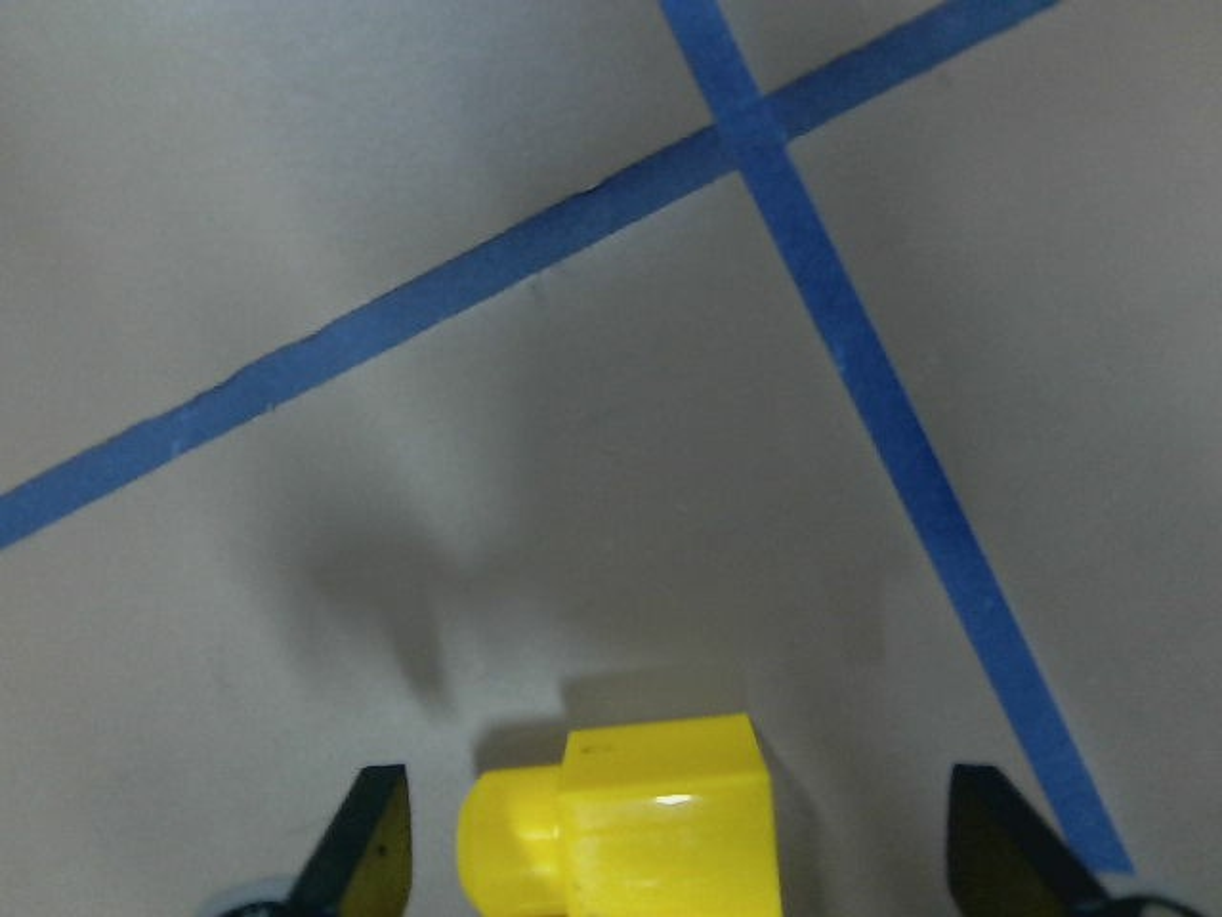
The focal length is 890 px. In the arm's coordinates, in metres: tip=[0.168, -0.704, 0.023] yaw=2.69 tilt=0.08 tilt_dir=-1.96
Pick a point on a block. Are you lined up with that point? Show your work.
Block: pixel (623, 822)
Spot straight below the gripper: (684, 779)
Gap right in the image ≈ -0.011 m
Gap up in the image ≈ -0.007 m
Image right, in the arm's axes = (cos(yaw), sin(yaw)) = (cos(2.69), sin(2.69)) = (-0.900, 0.436)
Image up, in the arm's axes = (-sin(yaw), cos(yaw)) = (-0.436, -0.900)
Move = gap right · image right + gap up · image up = -0.011 · (-0.900, 0.436) + (-0.007) · (-0.436, -0.900) = (0.013, 0.002) m
Goal = tip + move = (0.168, -0.704) + (0.013, 0.002) = (0.181, -0.702) m
Length of the move = √(0.013² + 0.002²) = 0.013 m
Lined up (within 0.02 m)? 0.013 < 0.02, so yes
